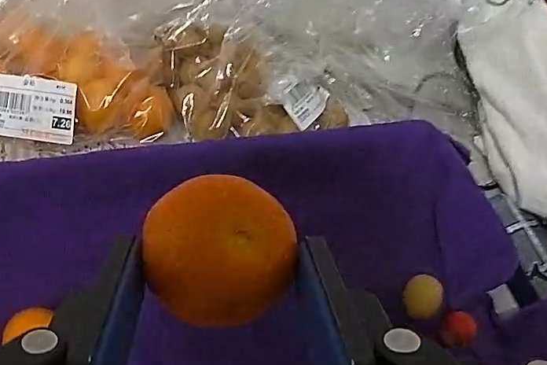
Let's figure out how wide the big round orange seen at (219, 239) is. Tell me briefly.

3.6 cm wide.

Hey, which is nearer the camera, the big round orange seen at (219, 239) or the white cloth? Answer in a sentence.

The big round orange sits closer.

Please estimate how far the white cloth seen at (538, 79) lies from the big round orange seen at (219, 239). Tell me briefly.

34.0 cm or so.

